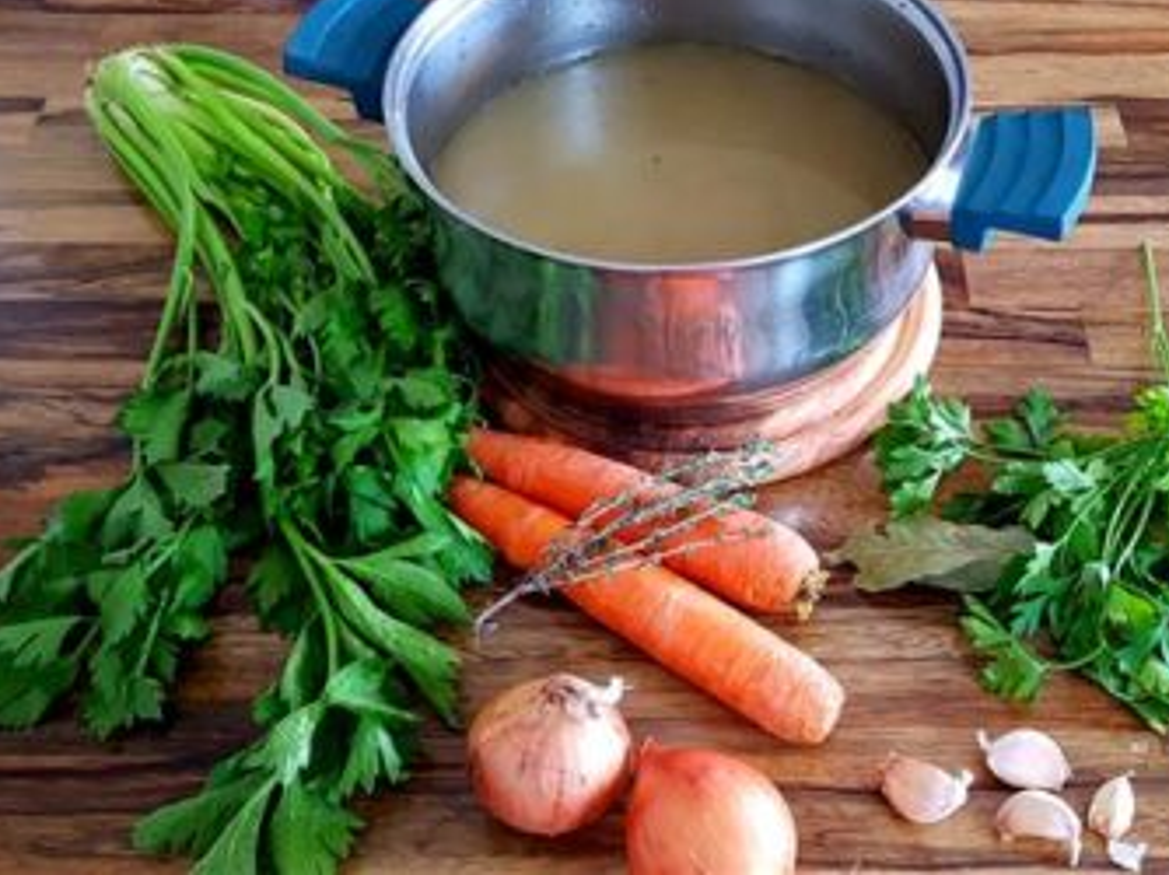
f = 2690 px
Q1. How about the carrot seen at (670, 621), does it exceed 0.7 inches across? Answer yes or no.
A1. Yes

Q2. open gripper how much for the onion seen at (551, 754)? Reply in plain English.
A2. Best guess: 2.4 inches.

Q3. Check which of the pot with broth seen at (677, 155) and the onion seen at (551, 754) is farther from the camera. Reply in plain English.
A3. I think the pot with broth.

